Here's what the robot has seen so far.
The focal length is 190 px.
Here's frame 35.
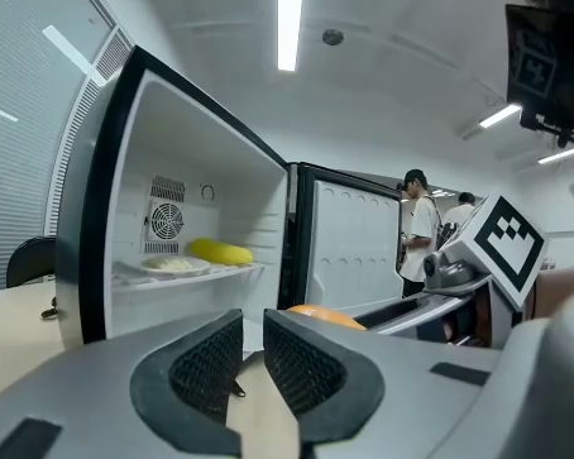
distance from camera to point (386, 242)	58.6 cm
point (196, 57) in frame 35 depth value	187.5 cm
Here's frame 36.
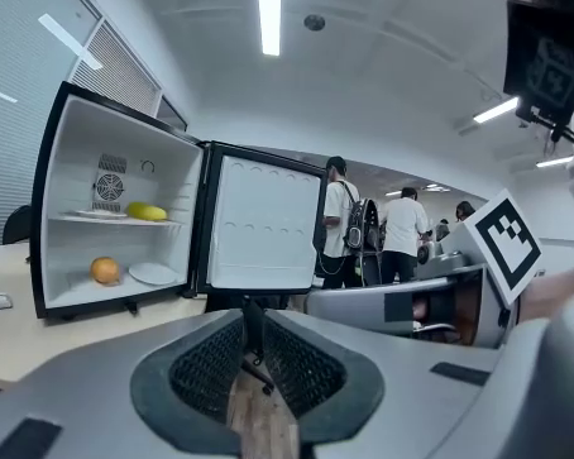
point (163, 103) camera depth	179.7 cm
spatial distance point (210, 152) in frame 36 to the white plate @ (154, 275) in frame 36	39.1 cm
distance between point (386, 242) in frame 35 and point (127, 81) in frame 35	68.5 cm
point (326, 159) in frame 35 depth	276.9 cm
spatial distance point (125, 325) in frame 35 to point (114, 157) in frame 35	35.7 cm
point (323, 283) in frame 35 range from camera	47.9 cm
